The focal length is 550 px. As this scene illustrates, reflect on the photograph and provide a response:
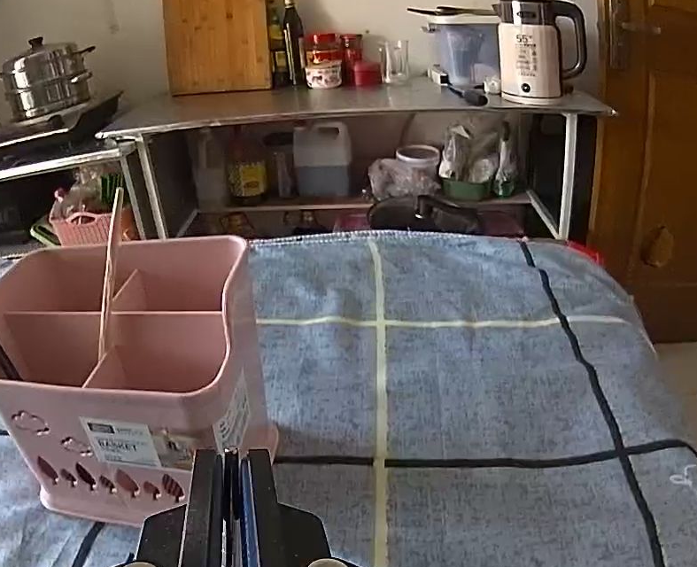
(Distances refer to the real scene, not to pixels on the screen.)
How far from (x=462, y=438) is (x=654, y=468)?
135 mm

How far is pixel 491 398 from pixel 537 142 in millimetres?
1315

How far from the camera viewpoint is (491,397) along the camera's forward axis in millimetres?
367

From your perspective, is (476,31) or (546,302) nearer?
(546,302)

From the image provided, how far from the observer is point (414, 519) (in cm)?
28.8

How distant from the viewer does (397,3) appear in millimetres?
1430

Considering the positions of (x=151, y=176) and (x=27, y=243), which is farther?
(x=27, y=243)

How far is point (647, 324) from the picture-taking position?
1512 millimetres

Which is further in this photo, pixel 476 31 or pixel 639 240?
pixel 639 240

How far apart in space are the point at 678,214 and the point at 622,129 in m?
0.317

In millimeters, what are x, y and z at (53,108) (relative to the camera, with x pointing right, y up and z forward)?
(-753, 486, 1242)

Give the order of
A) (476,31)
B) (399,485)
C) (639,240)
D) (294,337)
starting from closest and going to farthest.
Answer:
(399,485)
(294,337)
(476,31)
(639,240)

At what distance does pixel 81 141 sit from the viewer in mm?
1246

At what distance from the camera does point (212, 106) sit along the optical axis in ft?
4.257

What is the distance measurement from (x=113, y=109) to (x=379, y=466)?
1.482 m

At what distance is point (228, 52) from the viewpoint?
1.436m

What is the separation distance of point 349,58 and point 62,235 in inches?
36.38

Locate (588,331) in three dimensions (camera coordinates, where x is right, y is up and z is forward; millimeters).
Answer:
(208, -36, 434)

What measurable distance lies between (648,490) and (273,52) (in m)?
1.459

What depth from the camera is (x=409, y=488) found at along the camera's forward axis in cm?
30.8

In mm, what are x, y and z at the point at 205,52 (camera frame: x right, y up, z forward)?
(-383, 675, 1441)

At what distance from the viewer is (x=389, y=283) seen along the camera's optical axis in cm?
51.4

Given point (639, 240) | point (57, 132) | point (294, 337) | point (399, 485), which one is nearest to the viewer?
point (399, 485)
